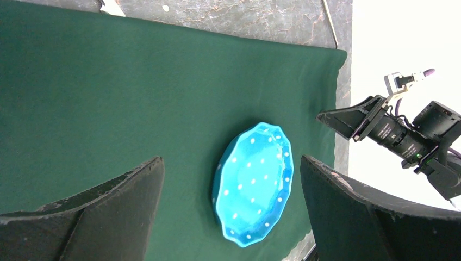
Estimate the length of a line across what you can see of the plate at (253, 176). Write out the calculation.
Real span: about 18.7 cm
Edge pixels: (236, 242), (269, 124)
Span in pixels = sqrt((269 - 236)^2 + (242 - 124)^2) = 123 px
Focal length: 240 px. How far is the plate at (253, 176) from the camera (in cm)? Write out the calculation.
Distance = focal length * real span / span in pixels = 240 * 18.7 / 123 = 36.5 cm
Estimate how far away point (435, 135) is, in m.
0.420
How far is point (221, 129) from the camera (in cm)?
32.9
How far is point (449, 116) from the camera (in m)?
0.407
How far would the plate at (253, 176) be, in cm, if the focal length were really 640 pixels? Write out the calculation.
Distance = focal length * real span / span in pixels = 640 * 18.7 / 123 = 97.3 cm
